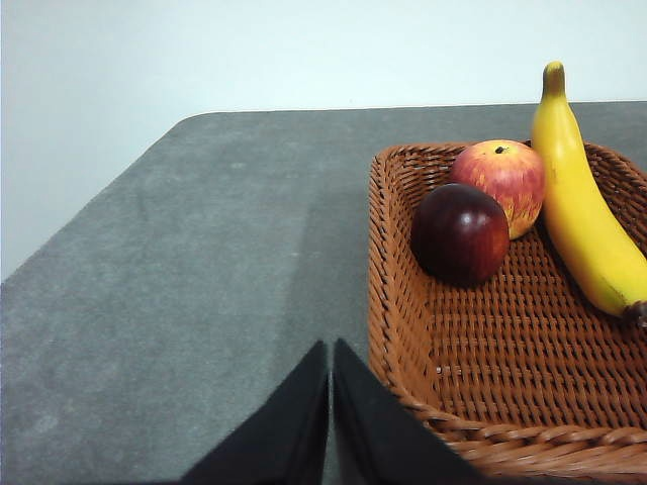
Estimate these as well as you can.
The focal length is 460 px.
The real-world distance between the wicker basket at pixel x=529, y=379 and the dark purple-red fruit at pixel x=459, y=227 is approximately 9.5 centimeters.
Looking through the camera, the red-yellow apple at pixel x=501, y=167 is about 32.1 centimeters away.
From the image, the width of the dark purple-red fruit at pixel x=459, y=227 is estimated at 6.3 centimeters.
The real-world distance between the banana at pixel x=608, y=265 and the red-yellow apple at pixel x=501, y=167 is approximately 9.3 centimeters.
